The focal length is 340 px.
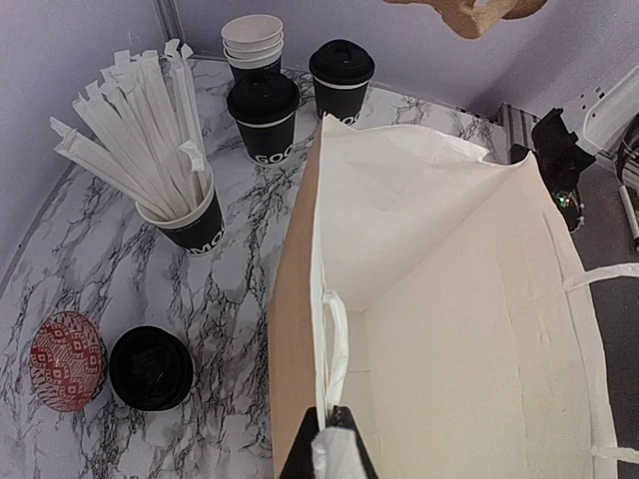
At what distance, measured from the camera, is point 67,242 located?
404 mm

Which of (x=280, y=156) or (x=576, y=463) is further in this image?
(x=280, y=156)

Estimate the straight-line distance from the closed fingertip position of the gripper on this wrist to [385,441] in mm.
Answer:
216

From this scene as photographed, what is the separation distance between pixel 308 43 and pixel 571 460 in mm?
702

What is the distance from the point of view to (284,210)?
43.4 cm

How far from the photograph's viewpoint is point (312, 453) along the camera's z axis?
0.067 m

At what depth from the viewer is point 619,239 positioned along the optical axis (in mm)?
440

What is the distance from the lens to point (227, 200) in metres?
0.439

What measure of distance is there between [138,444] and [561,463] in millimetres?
398

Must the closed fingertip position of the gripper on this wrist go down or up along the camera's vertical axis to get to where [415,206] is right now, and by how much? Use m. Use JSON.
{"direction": "up", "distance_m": 0.076}

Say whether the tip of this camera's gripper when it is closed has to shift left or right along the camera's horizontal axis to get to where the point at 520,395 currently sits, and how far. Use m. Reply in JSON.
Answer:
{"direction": "right", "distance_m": 0.099}

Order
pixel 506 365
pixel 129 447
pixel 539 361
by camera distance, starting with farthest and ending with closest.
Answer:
1. pixel 129 447
2. pixel 506 365
3. pixel 539 361

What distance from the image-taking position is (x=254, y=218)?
1.407 feet

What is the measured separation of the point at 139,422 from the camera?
1.022 ft

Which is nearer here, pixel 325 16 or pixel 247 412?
pixel 247 412

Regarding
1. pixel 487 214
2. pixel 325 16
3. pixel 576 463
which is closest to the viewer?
pixel 576 463

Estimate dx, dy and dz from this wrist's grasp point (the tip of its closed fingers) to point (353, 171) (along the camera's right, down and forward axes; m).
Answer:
(0.012, -0.088, 0.062)

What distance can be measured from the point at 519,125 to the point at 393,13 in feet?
1.019

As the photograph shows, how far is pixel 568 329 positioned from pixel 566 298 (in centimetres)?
1.4

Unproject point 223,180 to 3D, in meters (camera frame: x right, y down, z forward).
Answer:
(-0.144, -0.093, 0.454)

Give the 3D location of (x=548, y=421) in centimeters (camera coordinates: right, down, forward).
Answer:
(10.5, 8.2, 12.0)

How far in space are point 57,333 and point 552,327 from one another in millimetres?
480

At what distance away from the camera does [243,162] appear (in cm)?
46.8

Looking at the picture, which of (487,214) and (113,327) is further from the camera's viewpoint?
(113,327)

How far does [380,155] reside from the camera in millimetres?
146

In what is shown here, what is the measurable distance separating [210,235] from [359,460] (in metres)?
0.338

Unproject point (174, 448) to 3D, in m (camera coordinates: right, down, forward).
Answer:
(-0.169, 0.225, 0.303)
